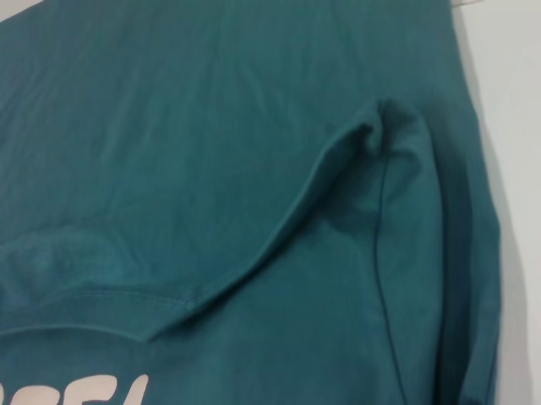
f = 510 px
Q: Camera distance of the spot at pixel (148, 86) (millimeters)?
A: Approximately 393 mm.
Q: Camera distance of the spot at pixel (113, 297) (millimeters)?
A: Approximately 305 mm.
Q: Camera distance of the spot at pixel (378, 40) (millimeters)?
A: Approximately 315 mm.
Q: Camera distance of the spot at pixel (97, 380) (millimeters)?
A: Approximately 284 mm.
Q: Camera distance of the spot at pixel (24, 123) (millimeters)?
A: Approximately 443 mm.
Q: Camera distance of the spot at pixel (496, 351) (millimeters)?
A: Approximately 211 mm.
